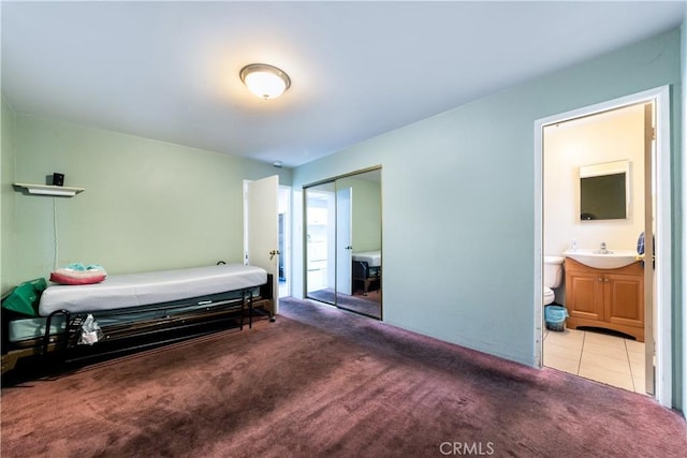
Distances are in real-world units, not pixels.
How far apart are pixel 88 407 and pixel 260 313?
7.11 feet

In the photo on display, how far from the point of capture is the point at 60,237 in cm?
304

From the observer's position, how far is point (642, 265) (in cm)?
277

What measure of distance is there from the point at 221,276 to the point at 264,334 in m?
0.90

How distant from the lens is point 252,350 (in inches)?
109

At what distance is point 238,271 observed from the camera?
11.4ft

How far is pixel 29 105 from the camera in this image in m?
2.65

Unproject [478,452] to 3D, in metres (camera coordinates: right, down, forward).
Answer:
(0.75, 1.24, 1.44)

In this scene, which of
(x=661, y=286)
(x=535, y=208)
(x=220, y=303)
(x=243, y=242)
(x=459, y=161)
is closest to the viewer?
(x=661, y=286)

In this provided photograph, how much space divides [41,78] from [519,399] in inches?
179

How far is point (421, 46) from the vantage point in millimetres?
1826

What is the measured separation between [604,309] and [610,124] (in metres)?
2.30

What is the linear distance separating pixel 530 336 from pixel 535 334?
0.04 meters

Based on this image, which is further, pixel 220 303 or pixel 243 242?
pixel 243 242

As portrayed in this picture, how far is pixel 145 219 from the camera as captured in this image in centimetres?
361

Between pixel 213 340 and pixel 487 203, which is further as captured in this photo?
pixel 213 340

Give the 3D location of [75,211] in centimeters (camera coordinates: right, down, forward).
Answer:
(-324, -21, 314)

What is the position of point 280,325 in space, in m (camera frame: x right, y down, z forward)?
(-0.85, 1.31, 3.51)

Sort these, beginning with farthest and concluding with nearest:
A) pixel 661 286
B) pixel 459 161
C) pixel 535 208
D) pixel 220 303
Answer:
pixel 220 303, pixel 459 161, pixel 535 208, pixel 661 286

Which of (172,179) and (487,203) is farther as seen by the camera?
(172,179)

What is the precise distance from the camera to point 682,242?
1709 millimetres

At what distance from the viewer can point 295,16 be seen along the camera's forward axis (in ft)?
5.13

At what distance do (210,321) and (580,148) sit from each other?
209 inches
